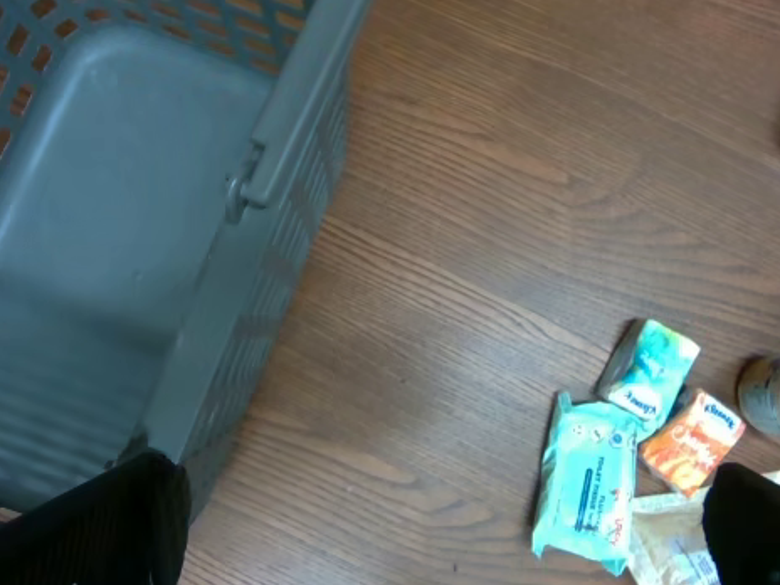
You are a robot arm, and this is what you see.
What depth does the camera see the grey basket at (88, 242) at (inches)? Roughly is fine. ~16 inches.
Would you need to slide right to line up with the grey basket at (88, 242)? No.
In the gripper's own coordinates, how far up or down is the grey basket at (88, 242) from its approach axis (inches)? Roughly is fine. 3 inches down.
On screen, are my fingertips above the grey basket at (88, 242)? No.
